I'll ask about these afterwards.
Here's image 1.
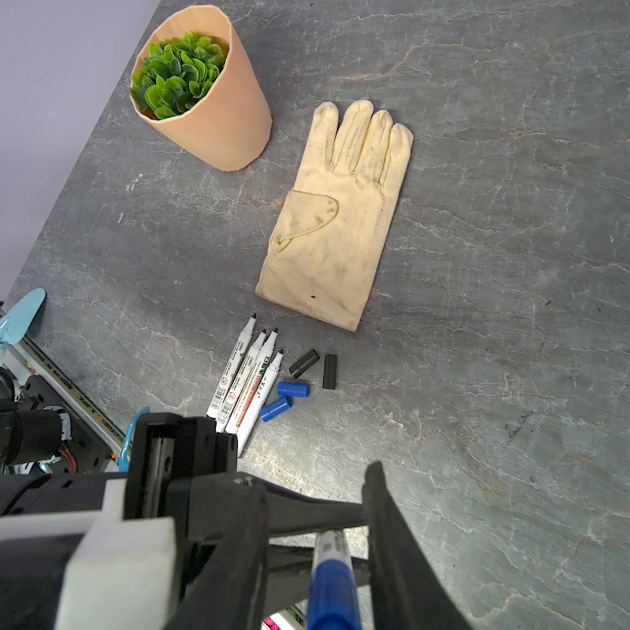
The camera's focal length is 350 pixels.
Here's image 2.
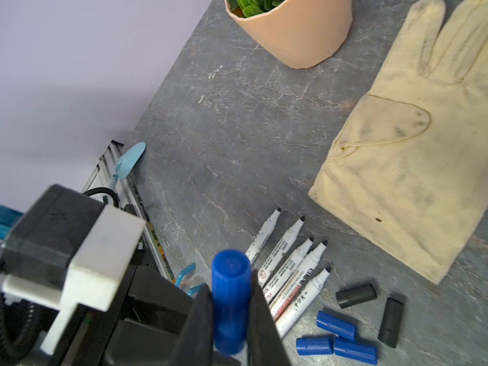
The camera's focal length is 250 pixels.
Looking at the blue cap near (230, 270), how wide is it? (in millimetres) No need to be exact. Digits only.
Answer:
11
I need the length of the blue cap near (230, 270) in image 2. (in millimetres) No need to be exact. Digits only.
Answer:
37
